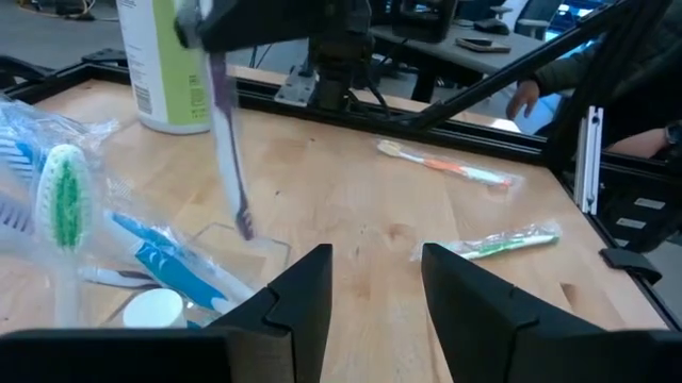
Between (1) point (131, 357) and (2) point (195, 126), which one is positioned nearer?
(1) point (131, 357)

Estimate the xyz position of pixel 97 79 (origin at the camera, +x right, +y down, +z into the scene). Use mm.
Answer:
(-372, -175, 516)

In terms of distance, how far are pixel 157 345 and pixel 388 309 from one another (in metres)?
0.260

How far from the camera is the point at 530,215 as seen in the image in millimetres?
422

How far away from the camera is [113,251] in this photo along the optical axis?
0.473 ft

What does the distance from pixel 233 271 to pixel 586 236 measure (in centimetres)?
39.7

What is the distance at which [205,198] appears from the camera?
0.347 m

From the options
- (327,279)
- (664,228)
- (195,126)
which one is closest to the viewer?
(327,279)

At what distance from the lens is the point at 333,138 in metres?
0.493

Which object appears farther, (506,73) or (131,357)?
(506,73)

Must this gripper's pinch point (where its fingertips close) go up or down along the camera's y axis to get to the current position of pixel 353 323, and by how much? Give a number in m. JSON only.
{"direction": "down", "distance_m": 0.079}

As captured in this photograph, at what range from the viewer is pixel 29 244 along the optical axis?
3.98 inches

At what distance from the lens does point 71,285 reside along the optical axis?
4.13 inches

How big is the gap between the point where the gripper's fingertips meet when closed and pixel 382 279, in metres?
0.201

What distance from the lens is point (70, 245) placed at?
0.098m

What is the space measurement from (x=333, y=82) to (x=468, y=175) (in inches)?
9.18

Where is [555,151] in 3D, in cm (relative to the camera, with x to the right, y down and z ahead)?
(32.3, -6.6, 52.2)

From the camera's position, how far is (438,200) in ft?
1.356

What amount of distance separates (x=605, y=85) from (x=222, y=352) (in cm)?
58.0

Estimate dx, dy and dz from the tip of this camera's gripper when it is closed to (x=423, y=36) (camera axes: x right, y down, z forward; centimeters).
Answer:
(3.4, -10.7, 8.1)

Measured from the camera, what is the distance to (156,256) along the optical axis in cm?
15.4

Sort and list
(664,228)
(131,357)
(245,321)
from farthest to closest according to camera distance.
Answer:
(664,228)
(245,321)
(131,357)

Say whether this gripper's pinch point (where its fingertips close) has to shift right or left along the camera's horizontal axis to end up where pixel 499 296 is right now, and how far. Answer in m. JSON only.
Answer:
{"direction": "right", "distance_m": 0.021}

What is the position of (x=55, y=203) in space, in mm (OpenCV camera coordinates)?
(-80, 2, 95)

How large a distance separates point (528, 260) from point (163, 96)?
0.441 m

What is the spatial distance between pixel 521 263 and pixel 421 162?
188 mm
